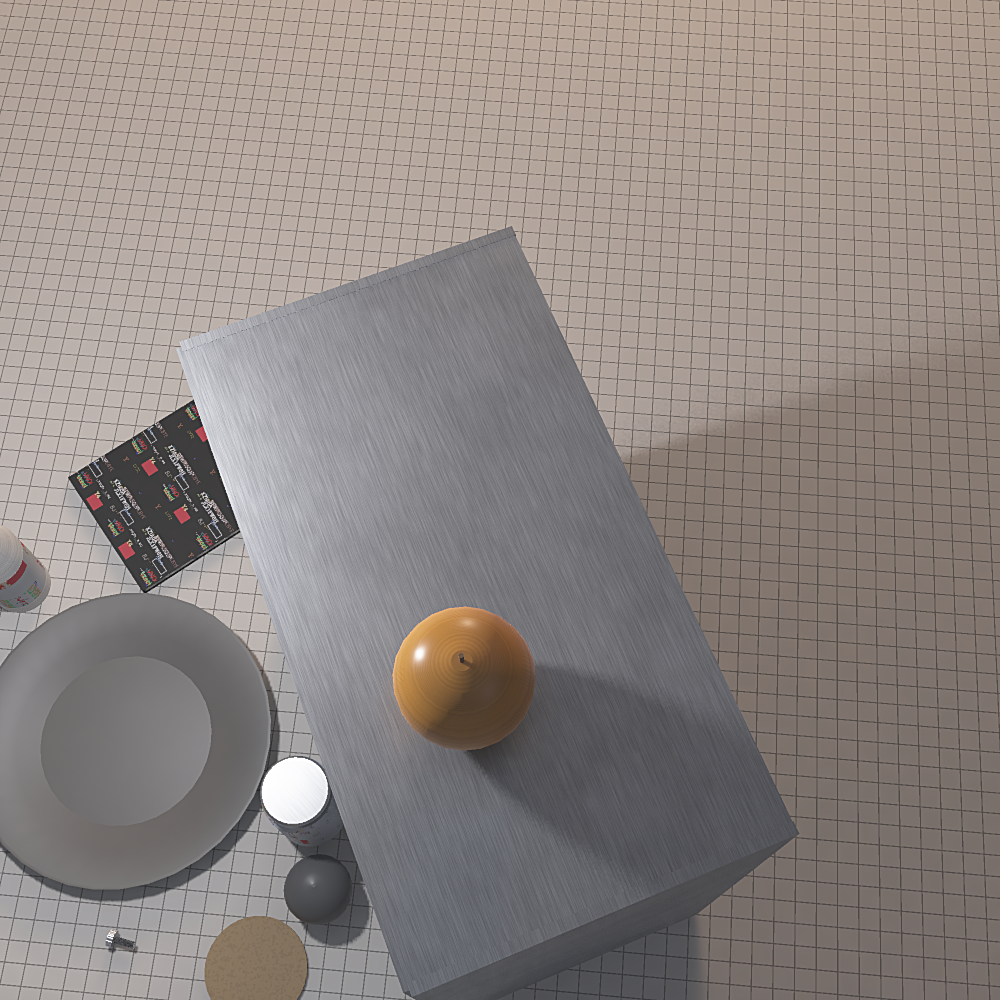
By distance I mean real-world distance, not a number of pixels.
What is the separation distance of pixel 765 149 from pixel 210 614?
2.444ft

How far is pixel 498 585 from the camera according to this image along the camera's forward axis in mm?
800

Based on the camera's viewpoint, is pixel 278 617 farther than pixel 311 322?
No

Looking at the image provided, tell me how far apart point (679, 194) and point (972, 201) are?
0.301 m

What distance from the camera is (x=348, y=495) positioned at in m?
0.821

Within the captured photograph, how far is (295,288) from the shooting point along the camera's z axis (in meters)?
1.401

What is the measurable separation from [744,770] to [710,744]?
0.023 metres

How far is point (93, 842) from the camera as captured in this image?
119.0 cm

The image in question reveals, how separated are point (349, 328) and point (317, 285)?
21.94 inches

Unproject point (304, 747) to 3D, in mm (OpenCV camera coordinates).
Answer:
(-173, 219, 1227)

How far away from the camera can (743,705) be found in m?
1.237

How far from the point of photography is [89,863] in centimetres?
117.8

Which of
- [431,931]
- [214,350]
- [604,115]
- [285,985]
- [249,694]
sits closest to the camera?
[431,931]

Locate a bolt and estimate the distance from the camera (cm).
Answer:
(118, 940), 115.9 cm

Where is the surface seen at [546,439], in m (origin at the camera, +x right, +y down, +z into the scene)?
(0.028, -0.036, 0.833)

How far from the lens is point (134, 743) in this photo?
122.6 centimetres

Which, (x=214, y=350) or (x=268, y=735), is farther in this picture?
(x=268, y=735)

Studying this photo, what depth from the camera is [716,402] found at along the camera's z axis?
134.8 centimetres

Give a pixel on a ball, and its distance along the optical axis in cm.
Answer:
(318,889), 112.7 cm
